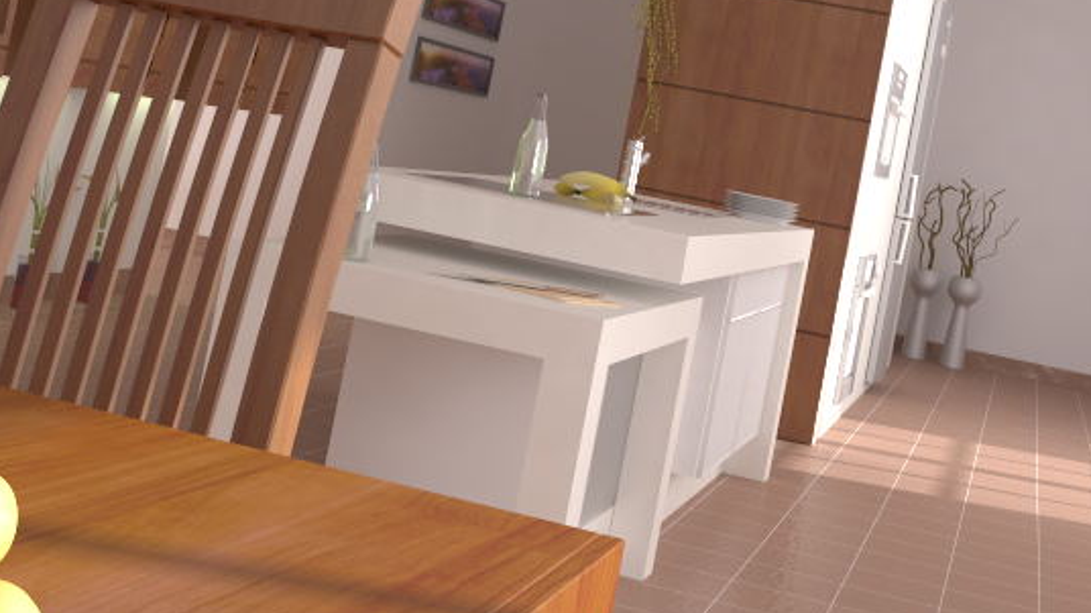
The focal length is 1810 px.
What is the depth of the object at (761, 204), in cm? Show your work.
Edges: (726, 201), (797, 214)
Physical size ≈ 22.6 cm
Apparent size = √((797 - 726)² + (214 - 201)²) = 72 px
Distance = focal length · physical size / apparent size = 1810 · 22.6 / 72 = 568.1 cm
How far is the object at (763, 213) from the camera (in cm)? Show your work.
Edges: (729, 204), (797, 215)
Physical size ≈ 21.4 cm
Apparent size = √((797 - 729)² + (215 - 204)²) = 69 px
Distance = focal length · physical size / apparent size = 1810 · 21.4 / 69 = 561.4 cm
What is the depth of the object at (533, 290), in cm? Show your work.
Edges: (466, 281), (617, 305)
Physical size ≈ 29.8 cm
Apparent size = √((617 - 466)² + (305 - 281)²) = 153 px
Distance = focal length · physical size / apparent size = 1810 · 29.8 / 153 = 352.5 cm
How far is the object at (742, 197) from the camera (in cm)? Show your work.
Edges: (724, 202), (798, 202)
Physical size ≈ 23.3 cm
Apparent size = 798 - 724 = 74 px
Distance = focal length · physical size / apparent size = 1810 · 23.3 / 74 = 569.9 cm
